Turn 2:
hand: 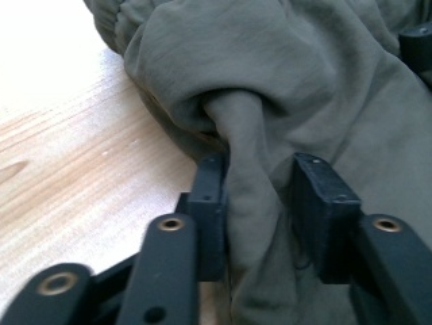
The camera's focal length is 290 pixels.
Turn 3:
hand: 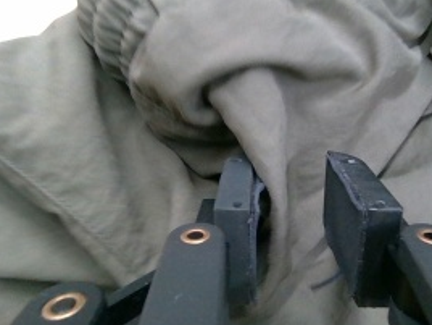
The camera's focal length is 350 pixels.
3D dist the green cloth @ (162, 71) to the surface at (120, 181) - 4cm
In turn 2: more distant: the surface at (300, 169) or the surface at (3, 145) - the surface at (3, 145)
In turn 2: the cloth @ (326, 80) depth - 10cm
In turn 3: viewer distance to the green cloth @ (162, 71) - 10cm
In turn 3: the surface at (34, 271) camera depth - 11cm
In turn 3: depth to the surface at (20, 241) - 11cm
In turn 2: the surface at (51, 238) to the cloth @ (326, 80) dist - 11cm
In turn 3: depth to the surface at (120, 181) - 13cm
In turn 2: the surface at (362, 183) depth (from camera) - 10cm
